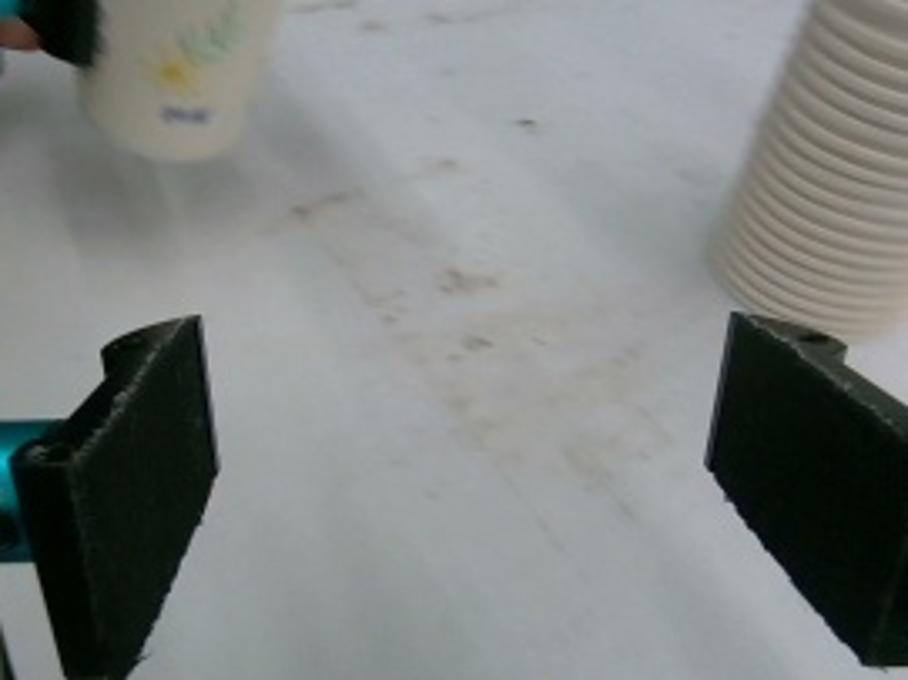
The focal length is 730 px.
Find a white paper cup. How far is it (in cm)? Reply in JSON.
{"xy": [172, 78], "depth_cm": 21.5}
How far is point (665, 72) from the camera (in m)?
0.365
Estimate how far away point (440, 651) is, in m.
0.175
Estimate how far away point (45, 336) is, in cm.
24.3
